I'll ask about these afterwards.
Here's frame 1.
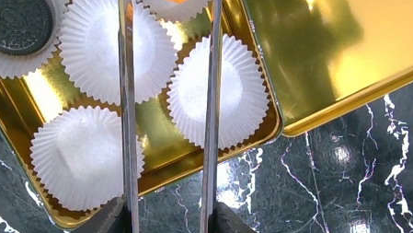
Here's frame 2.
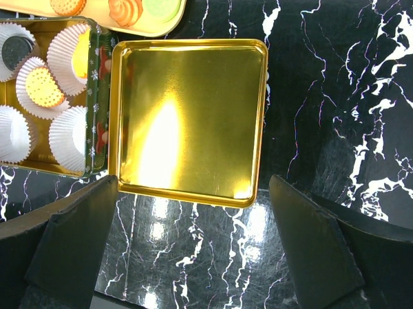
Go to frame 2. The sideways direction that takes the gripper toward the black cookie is left.
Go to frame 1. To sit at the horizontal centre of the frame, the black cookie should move right.
